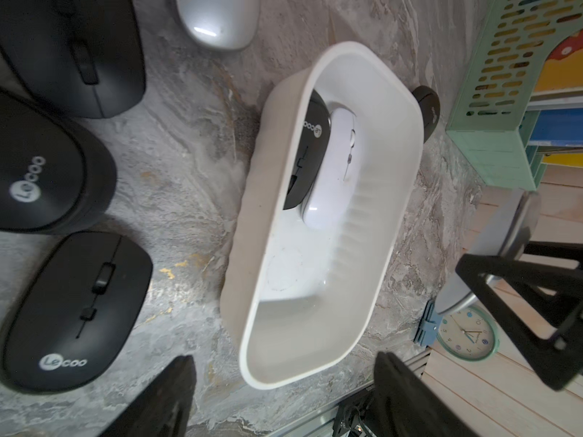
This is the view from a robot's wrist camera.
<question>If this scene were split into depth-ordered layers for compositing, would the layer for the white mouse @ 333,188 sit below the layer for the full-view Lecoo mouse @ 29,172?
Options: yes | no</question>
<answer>yes</answer>
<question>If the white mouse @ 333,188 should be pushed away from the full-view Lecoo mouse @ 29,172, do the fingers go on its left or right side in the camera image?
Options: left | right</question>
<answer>left</answer>
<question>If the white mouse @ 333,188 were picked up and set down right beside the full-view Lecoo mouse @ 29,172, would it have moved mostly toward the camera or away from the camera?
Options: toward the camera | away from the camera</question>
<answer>toward the camera</answer>
